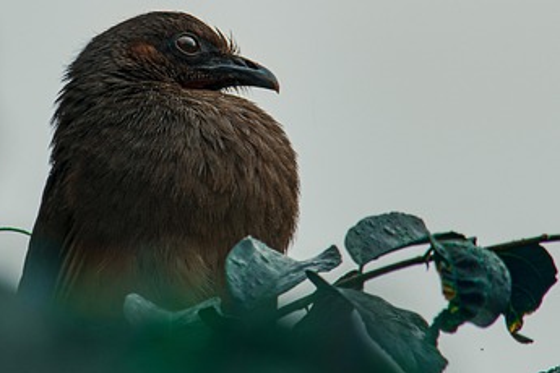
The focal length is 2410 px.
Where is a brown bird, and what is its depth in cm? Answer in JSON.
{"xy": [156, 171], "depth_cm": 61.3}
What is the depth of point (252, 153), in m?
0.631
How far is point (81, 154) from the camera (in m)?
0.636
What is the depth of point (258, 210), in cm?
62.1
